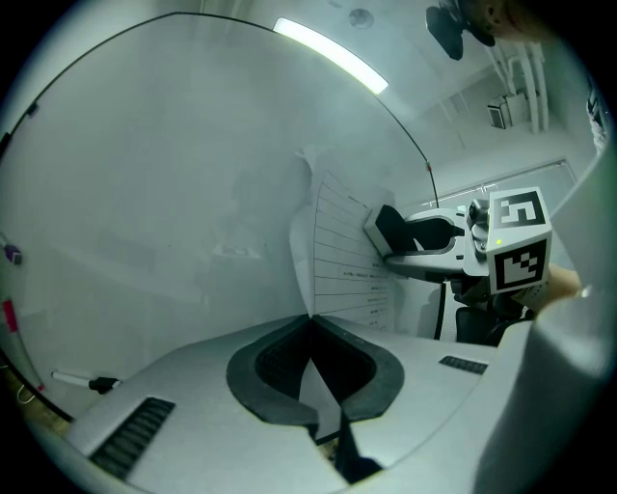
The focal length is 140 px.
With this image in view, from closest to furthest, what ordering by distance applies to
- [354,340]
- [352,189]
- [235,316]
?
[354,340] < [235,316] < [352,189]

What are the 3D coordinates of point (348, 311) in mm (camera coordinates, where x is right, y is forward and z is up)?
(44, 151, -72)

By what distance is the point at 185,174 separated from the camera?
0.093 m

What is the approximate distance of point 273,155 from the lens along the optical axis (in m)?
0.140

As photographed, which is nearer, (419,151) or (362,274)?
(362,274)

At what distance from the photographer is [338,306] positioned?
5.72 inches

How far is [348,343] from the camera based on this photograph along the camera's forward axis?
6.7 cm

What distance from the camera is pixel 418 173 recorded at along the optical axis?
1.369 feet

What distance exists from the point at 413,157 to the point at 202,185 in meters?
0.636

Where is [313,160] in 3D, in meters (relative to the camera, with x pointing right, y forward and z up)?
(0.005, 0.157, 0.102)

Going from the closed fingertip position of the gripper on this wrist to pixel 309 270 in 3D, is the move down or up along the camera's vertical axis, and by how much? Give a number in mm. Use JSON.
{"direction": "up", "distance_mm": 31}

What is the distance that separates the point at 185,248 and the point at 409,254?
0.227 meters

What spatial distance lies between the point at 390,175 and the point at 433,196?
16.47 inches

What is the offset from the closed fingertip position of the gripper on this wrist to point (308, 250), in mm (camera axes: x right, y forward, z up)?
(-9, 26, 50)

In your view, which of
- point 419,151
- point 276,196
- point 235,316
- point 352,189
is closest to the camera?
point 235,316

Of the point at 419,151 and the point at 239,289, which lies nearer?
the point at 239,289

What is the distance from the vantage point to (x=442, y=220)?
159 millimetres

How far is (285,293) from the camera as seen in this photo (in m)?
0.128

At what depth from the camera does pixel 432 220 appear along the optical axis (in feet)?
0.554

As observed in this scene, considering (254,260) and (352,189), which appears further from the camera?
(352,189)

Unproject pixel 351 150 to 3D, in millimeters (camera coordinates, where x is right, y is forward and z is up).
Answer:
(69, 207, 156)

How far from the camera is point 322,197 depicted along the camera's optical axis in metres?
0.152

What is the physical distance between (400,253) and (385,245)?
0.023 m

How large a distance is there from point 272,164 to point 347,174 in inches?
4.04

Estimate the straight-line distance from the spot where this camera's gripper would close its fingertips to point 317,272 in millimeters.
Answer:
40

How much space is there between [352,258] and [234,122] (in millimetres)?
205

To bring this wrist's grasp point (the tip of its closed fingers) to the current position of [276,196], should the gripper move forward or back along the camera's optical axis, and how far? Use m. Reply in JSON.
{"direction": "forward", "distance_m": 0.026}
